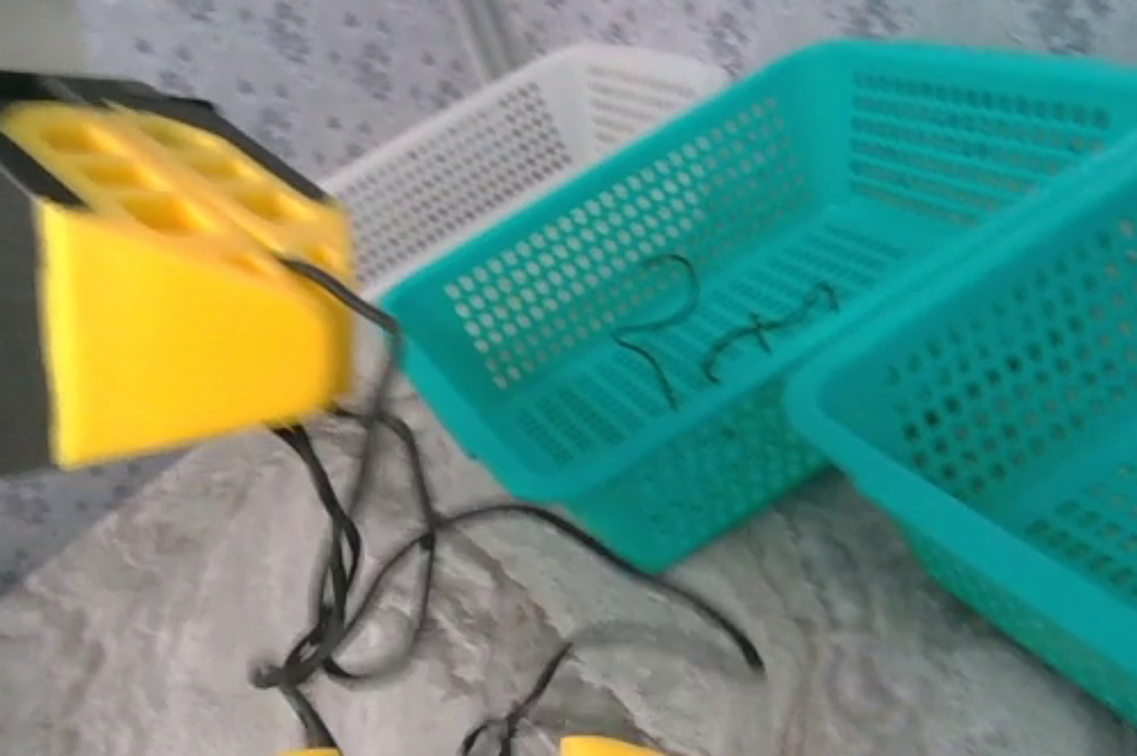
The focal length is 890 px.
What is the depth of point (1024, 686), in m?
0.326
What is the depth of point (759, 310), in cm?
55.5
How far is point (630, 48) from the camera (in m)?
0.710
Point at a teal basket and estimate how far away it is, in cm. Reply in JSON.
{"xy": [810, 190], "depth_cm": 60.0}
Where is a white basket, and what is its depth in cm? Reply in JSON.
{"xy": [545, 121], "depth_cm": 80.7}
